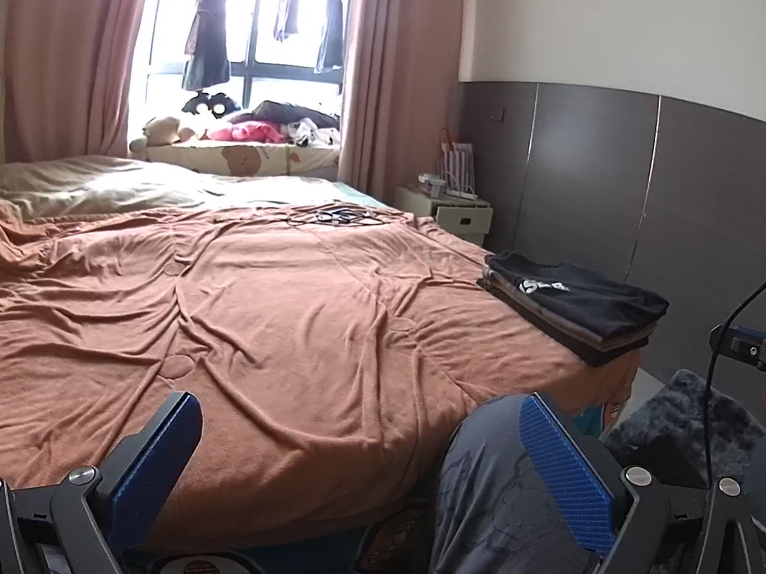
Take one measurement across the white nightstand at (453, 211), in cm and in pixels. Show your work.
Real size ≈ 54.3 cm
Endpoints: (398, 188), (489, 227)
Size in pixels = √((489 − 398)² + (227 − 188)²) = 99 px
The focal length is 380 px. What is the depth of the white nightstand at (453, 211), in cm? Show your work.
Distance = focal length × real size ÷ size in pixels = 380 × 54.3 ÷ 99 = 208.4 cm
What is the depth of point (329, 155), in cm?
202.6
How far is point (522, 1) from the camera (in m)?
1.545
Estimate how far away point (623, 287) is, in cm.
67.8
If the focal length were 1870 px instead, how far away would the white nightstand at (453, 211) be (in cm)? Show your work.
Distance = focal length × real size ÷ size in pixels = 1870 × 54.3 ÷ 99 = 1025.7 cm
